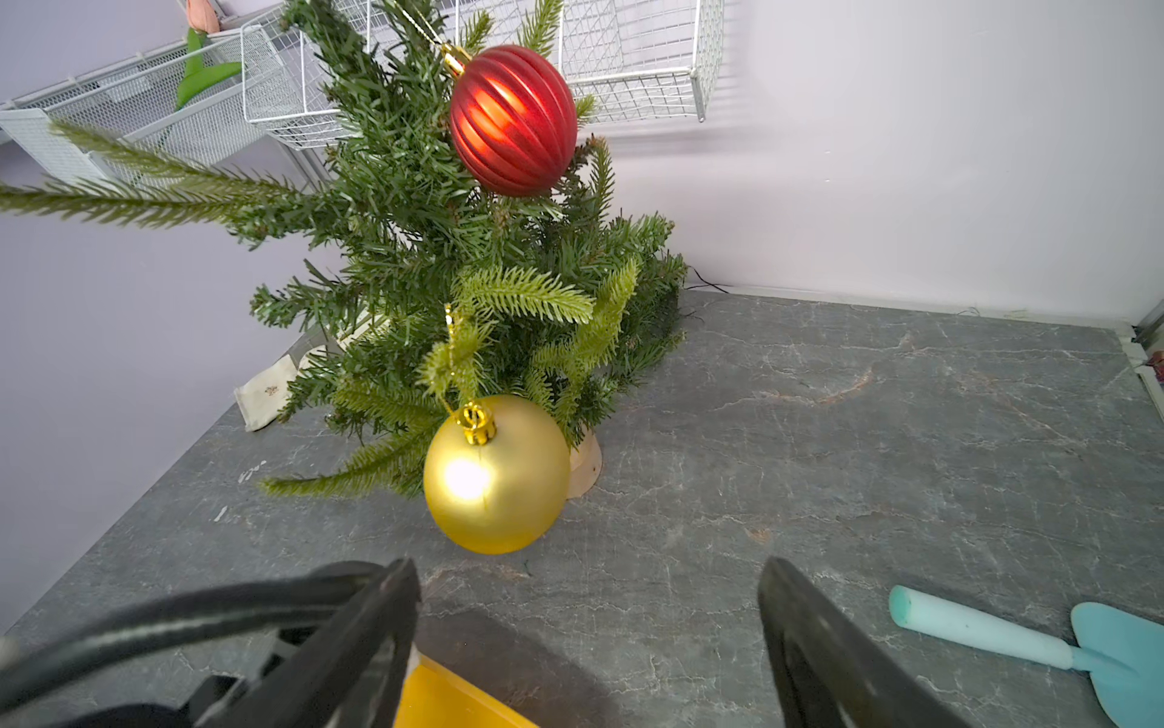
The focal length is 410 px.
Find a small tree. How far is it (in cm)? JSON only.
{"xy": [503, 294], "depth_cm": 19.9}
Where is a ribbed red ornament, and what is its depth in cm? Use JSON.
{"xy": [515, 117], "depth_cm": 16.5}
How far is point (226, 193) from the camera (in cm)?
19.2
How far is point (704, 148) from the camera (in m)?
0.484
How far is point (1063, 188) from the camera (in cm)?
36.6
